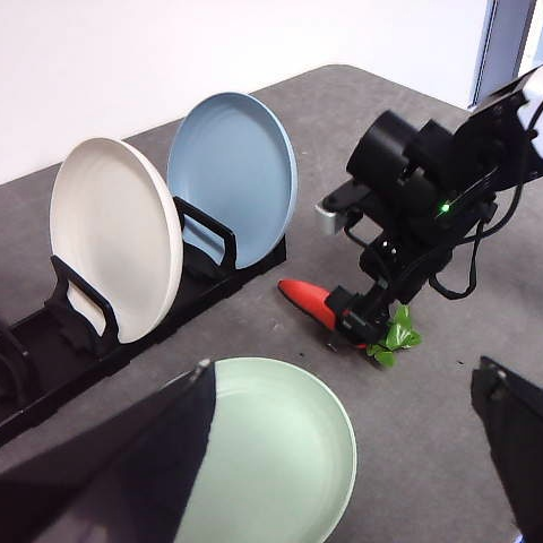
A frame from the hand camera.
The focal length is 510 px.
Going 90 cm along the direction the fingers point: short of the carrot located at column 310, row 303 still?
No
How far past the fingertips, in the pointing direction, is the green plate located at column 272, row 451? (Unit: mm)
Roughly 250 mm
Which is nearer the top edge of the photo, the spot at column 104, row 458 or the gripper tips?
The gripper tips
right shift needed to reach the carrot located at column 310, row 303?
No
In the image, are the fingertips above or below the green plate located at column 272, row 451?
Above
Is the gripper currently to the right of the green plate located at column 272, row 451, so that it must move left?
Yes
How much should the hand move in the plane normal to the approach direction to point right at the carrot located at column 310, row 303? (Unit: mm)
40 mm to the left, then 157 mm down
